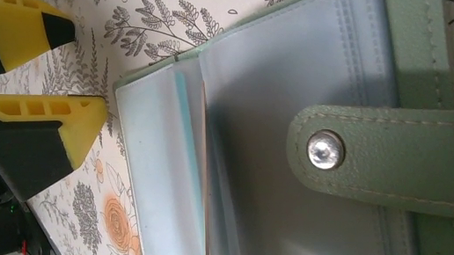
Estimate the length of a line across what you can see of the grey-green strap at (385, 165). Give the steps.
Actual span ≈ 2.4 cm
Endpoints: (384, 205), (387, 108)
Apparent span = √((387 - 384)² + (205 - 108)²) = 97 px
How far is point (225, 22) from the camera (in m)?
0.13
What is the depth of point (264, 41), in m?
0.11
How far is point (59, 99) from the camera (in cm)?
17.9
